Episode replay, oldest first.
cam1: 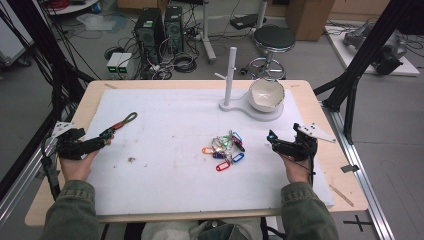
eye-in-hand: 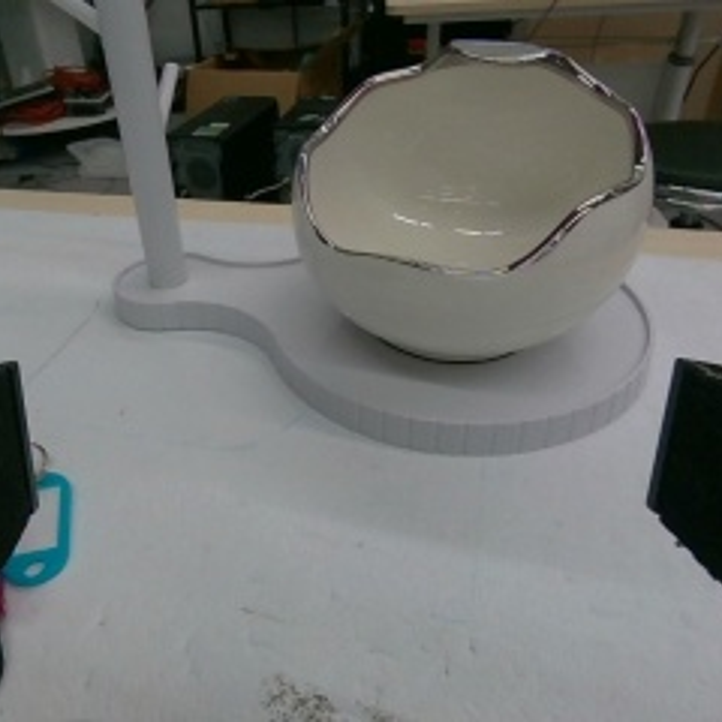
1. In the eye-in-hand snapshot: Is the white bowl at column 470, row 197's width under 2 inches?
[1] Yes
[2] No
[2] No
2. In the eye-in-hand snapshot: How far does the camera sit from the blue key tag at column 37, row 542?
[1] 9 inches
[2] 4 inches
[1] 9 inches
